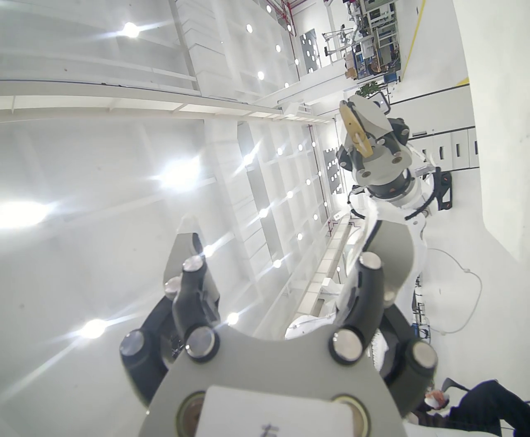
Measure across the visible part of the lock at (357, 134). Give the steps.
True span ~ 6.5 cm
Endpoints: (340, 103), (369, 156)
Span in the image = sqrt((369 - 340)**2 + (156 - 103)**2) = 60 px
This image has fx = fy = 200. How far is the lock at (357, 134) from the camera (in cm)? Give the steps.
Depth = focal length * true span / span in the image = 200 * 6.5 / 60 = 21.7 cm
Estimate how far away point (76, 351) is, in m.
2.34
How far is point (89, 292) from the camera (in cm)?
256.0
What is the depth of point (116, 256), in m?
2.85
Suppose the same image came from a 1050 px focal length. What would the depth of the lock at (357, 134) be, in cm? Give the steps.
Depth = focal length * true span / span in the image = 1050 * 6.5 / 60 = 113.8 cm
